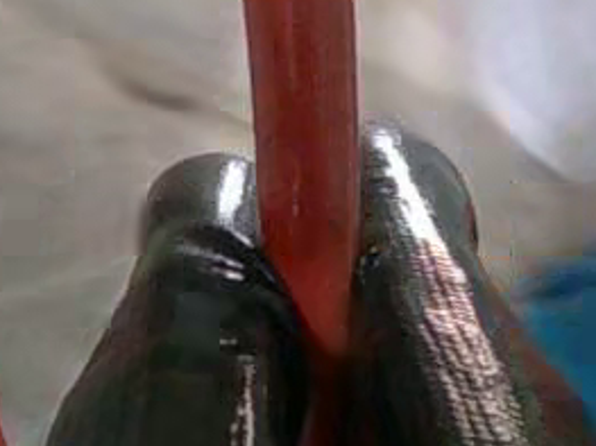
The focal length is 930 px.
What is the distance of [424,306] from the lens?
0.066 meters

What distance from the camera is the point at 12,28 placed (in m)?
0.810

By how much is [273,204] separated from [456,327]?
0.018 metres

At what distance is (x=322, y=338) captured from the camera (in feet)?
0.238

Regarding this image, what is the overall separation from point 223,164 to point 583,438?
3.7 cm

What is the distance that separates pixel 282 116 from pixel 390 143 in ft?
0.042

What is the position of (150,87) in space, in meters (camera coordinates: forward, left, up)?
(0.828, 0.136, 0.125)

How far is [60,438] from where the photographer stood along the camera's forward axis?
0.063m

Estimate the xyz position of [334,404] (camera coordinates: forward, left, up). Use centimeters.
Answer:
(7.3, -0.3, -1.4)

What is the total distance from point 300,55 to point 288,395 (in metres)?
0.025

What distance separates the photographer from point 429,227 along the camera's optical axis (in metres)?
0.072

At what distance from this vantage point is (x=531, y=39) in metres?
0.875

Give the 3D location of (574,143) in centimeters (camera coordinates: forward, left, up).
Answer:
(92.9, -27.4, 8.0)

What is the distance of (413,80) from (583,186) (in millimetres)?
194

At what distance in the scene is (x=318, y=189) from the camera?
0.236 ft

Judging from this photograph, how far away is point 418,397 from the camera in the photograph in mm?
63

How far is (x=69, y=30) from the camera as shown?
32.44 inches

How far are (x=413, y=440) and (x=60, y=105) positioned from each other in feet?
2.562
